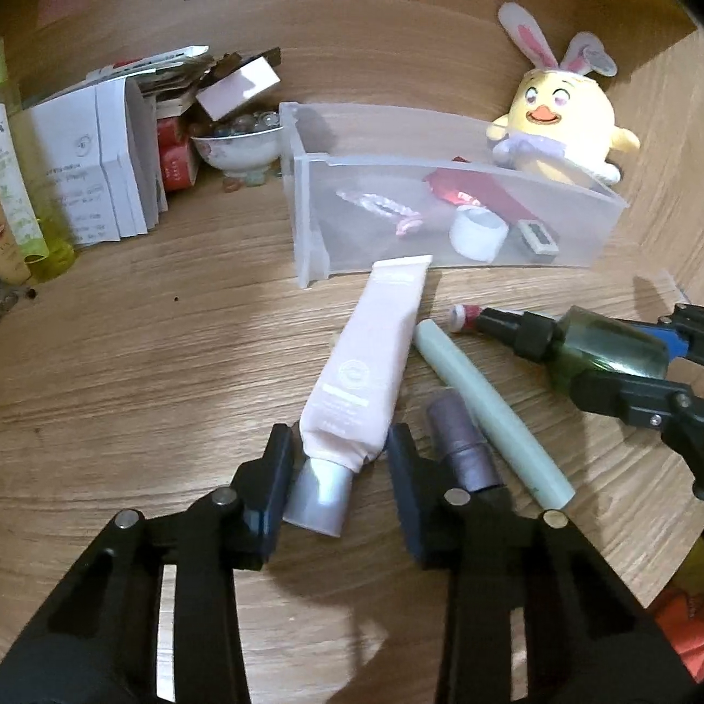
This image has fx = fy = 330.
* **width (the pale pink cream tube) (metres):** 0.031
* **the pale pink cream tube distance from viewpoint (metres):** 0.121
